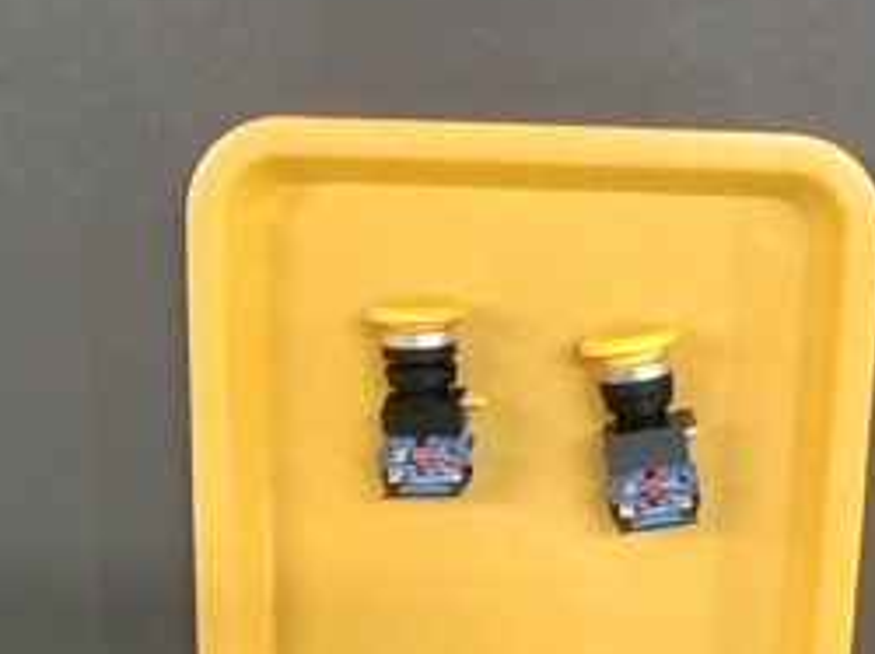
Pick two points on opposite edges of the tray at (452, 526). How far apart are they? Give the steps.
Real span ≈ 26.4 cm
Edge pixels: (198, 516), (859, 543)
Apparent span = √((859 − 198)² + (543 − 516)²) = 662 px
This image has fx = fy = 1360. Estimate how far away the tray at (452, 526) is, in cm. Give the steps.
Distance from the camera = focal length × real span / apparent span = 1360 × 26.4 / 662 = 54.2 cm
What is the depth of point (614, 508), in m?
0.540
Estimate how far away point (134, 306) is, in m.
0.558
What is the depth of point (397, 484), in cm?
53.5
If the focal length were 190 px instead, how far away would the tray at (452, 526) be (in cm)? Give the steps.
Distance from the camera = focal length × real span / apparent span = 190 × 26.4 / 662 = 7.6 cm
